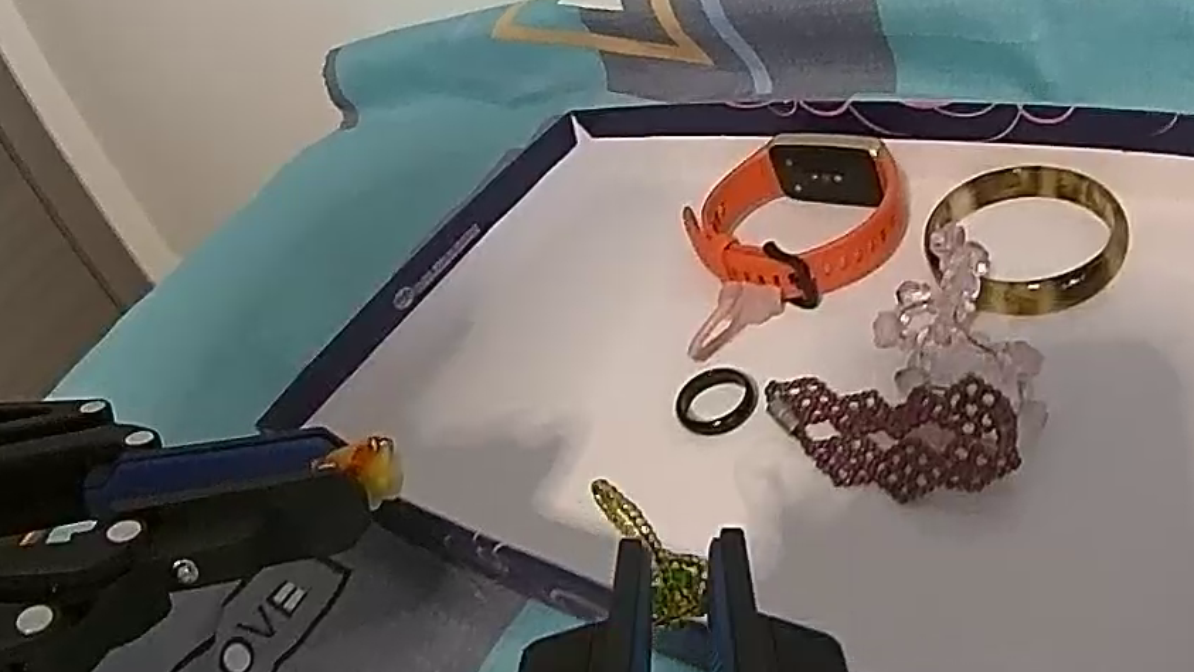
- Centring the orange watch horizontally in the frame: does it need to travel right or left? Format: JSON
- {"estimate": "left"}
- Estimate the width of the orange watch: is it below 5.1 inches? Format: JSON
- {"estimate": true}
